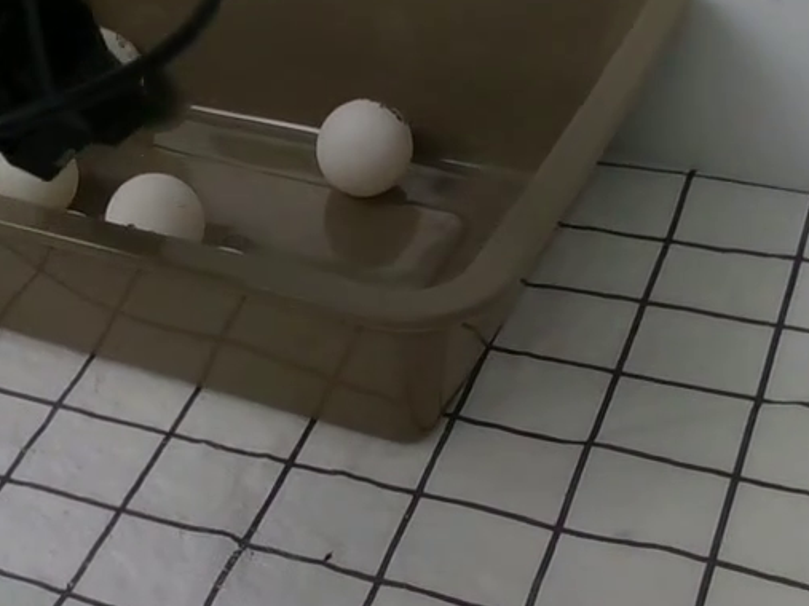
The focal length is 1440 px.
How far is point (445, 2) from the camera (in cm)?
59.7
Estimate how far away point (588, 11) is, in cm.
56.7
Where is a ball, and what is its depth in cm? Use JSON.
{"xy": [364, 137], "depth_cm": 60.6}
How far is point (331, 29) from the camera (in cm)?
63.4
